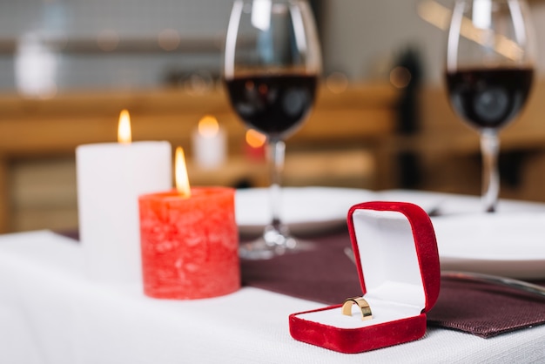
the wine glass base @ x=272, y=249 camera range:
1024 mm
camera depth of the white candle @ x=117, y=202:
916 mm
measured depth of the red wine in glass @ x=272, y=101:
1084 mm
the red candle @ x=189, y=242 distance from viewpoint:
847 mm
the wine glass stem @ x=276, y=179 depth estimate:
1079 mm
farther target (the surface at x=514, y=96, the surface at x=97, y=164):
The surface at x=514, y=96
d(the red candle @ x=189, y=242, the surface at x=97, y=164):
114 mm
